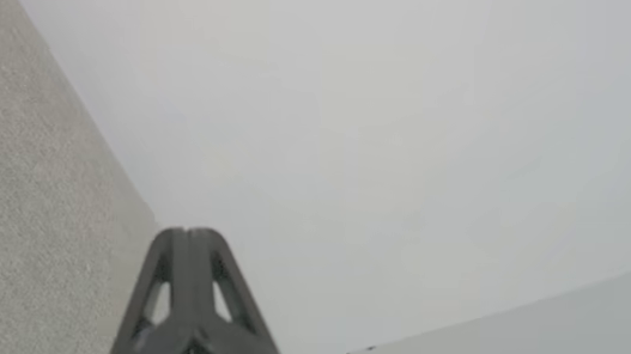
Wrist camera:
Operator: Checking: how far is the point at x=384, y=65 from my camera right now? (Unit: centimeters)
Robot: 67 cm, roughly.
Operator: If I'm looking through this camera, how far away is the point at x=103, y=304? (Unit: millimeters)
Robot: Around 338 mm.
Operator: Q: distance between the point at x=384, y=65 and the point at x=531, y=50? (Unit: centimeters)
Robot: About 15 cm.
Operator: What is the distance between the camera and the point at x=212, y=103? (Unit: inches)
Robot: Estimated at 26 in.
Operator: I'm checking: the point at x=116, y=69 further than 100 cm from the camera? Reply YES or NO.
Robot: NO.
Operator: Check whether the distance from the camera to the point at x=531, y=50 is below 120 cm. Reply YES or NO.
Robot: YES.
